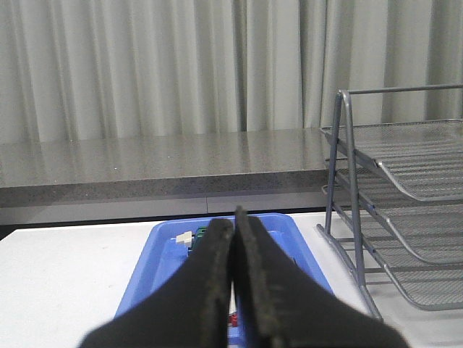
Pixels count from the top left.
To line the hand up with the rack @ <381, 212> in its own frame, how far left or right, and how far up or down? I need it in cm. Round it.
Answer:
right by 18 centimeters, down by 13 centimeters
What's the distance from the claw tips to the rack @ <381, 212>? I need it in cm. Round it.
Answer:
34 centimeters
